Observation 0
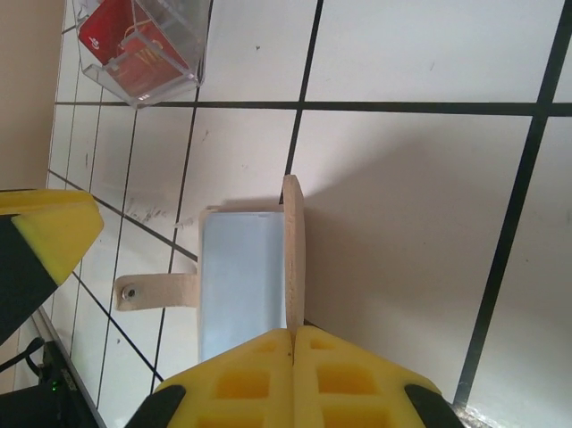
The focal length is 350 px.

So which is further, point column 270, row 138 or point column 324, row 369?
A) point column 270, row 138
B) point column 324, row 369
A
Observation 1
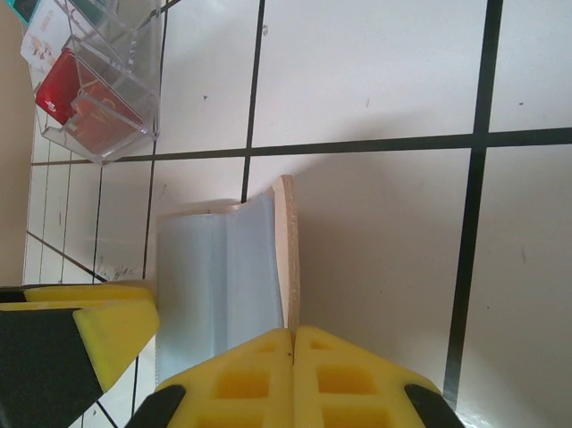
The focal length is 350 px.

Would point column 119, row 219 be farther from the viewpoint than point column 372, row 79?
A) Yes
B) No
A
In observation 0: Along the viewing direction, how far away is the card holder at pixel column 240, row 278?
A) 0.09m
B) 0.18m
B
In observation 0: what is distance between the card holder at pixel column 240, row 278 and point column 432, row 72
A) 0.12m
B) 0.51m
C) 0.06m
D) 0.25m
A
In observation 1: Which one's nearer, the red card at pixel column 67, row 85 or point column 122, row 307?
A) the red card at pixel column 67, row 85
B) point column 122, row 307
B
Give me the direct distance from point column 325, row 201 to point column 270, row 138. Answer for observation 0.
0.05m.
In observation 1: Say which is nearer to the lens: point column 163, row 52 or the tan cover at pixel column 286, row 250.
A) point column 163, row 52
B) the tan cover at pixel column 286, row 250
B
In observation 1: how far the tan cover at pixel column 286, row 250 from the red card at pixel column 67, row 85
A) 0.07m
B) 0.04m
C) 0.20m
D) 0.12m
C
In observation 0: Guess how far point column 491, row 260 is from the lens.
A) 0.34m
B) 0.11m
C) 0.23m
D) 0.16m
B
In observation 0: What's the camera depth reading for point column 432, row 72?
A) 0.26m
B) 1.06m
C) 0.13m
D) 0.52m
C
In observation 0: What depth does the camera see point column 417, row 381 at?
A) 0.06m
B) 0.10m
A
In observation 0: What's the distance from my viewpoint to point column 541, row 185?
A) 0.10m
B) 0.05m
A
